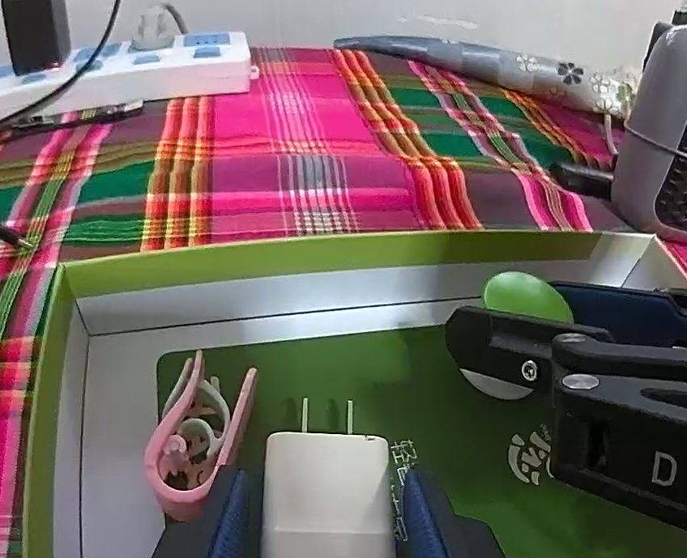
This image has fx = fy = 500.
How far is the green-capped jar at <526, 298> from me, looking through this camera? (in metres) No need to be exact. The depth is 0.16 m.
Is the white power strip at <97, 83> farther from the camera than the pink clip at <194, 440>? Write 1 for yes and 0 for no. 1
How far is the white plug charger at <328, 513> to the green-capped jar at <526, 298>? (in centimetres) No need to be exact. I'd say 9 cm.
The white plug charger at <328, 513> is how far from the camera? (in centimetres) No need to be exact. About 11 cm.
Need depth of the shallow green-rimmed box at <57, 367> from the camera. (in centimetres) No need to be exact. Maybe 12 cm.
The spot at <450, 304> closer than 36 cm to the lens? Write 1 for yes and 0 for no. 1
